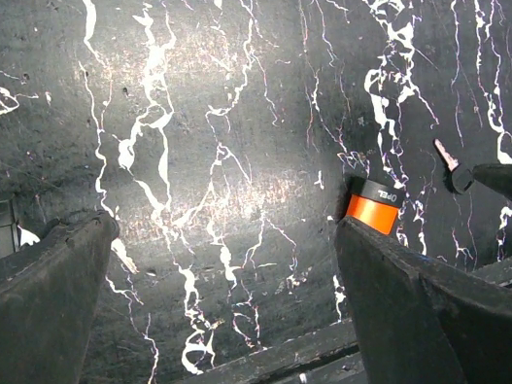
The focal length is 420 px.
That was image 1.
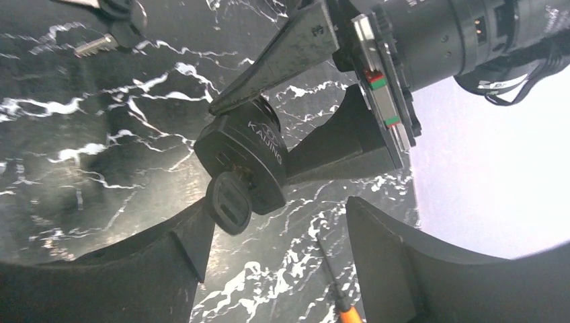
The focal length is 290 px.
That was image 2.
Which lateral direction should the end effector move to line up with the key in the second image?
Left.
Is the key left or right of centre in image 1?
Right.
